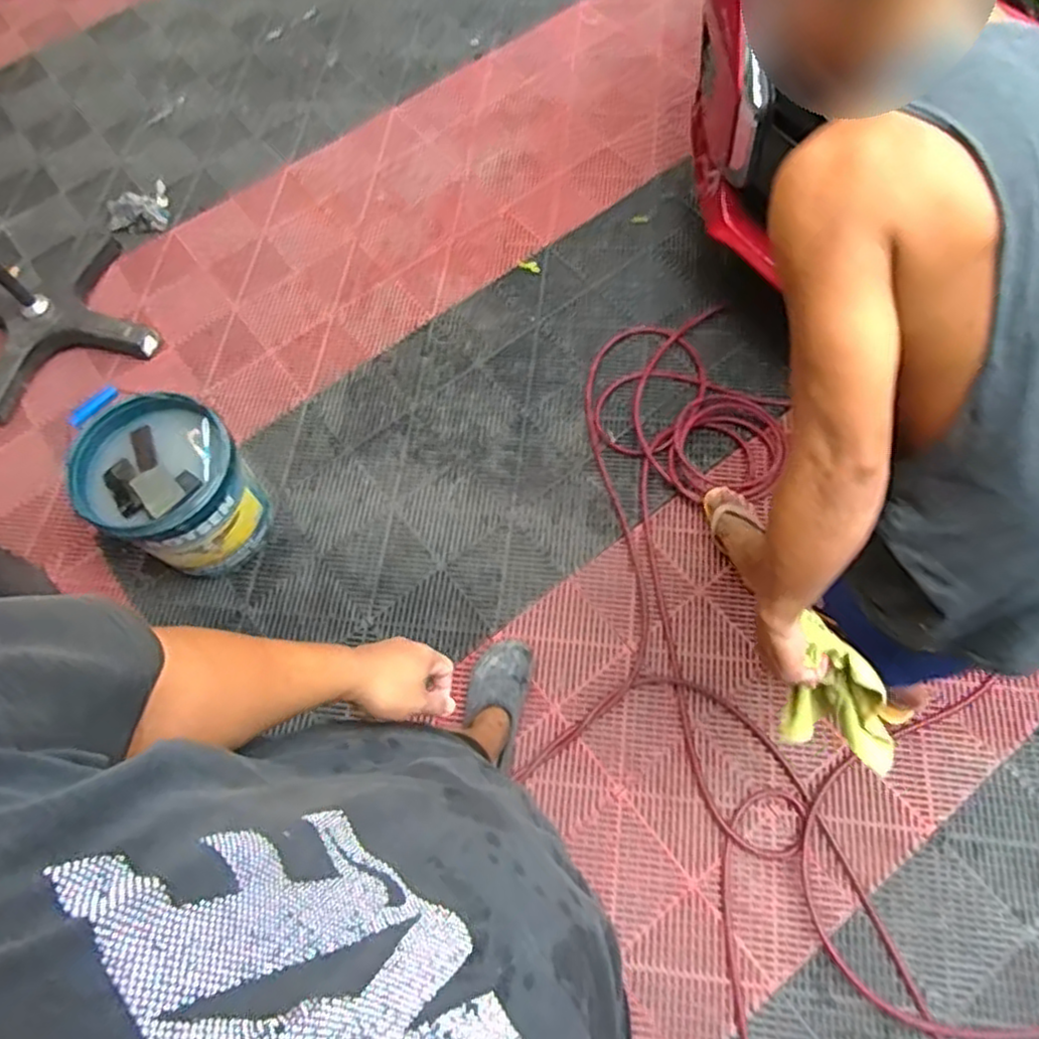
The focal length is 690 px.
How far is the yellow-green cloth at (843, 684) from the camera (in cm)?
84.3
